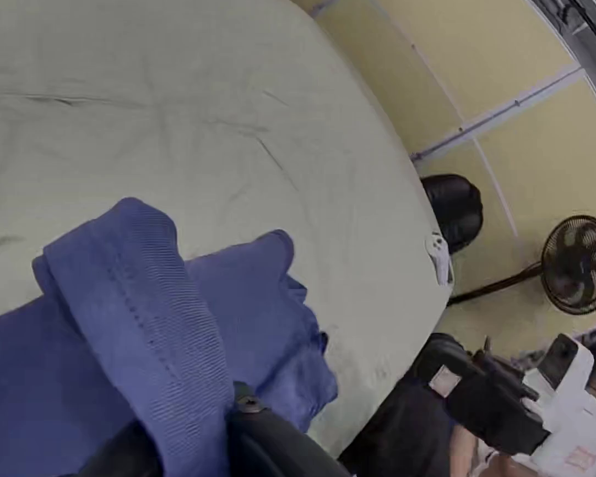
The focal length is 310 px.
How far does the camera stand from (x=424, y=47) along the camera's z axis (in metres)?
1.24

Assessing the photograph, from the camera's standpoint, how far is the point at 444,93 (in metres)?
1.24

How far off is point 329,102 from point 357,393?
583 mm

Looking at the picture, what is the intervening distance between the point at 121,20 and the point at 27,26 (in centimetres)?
13.2

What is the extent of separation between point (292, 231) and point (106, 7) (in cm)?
38.7

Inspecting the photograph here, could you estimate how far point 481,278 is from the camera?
126.6 cm

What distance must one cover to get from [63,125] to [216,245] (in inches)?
6.97

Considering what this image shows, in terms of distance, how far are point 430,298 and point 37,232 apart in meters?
0.74

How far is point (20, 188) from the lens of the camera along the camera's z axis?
15.9cm

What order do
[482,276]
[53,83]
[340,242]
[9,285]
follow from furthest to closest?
[482,276] → [340,242] → [53,83] → [9,285]

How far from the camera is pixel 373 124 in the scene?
34.95 inches

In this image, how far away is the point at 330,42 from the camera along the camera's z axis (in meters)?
1.05

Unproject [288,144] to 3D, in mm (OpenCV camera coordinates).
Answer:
(-11, -139, 455)

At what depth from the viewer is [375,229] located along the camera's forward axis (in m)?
0.57

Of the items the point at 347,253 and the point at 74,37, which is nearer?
the point at 74,37

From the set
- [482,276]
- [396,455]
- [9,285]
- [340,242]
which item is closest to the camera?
[9,285]

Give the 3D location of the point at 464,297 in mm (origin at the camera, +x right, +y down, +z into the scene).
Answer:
(753, 247, 1285)

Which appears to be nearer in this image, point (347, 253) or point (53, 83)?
point (53, 83)

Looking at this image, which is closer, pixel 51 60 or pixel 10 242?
pixel 10 242

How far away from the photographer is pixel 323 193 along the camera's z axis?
47.3 cm

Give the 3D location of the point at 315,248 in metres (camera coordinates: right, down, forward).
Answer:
(0.023, 0.012, 0.403)

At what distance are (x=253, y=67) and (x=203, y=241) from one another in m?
0.36

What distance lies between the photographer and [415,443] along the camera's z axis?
34.8 cm
